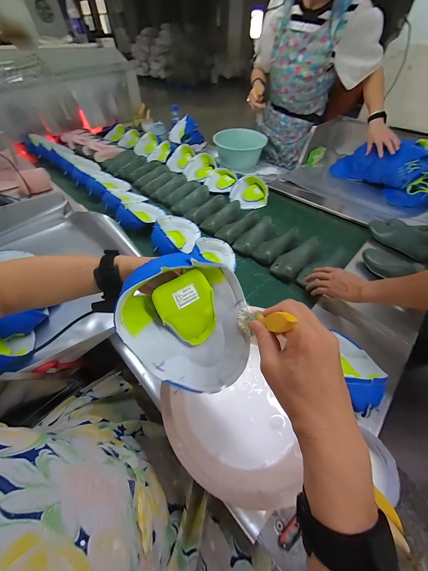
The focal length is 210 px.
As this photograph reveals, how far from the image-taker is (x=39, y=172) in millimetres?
1189

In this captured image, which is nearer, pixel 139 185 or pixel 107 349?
pixel 107 349

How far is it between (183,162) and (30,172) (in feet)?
2.811

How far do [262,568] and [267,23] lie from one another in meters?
1.758

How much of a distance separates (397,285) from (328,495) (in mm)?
441

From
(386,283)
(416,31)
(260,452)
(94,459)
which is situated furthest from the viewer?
(416,31)

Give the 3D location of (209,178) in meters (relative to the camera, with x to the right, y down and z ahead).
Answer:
(-0.026, -0.598, 1.176)

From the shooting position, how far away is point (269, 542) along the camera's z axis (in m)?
0.341

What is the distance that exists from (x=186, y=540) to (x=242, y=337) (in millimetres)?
344

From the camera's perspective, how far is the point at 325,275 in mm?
604

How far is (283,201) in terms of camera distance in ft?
3.580

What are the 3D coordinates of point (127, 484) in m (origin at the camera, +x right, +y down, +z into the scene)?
(-0.103, 0.235, 0.249)

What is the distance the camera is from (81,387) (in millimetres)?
508

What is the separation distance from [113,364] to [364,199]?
1.324 m

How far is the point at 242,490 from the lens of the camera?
291mm

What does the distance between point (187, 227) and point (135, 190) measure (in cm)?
53.9

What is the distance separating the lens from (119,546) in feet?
0.647

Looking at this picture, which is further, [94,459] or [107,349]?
[107,349]

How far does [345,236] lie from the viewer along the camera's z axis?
88.9cm

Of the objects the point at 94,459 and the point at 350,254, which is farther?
the point at 350,254

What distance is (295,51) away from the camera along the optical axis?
0.921 m

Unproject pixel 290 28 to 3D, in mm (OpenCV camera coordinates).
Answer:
(333, -1115, 913)

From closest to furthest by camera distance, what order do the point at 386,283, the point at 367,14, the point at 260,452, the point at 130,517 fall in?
the point at 130,517 < the point at 260,452 < the point at 386,283 < the point at 367,14
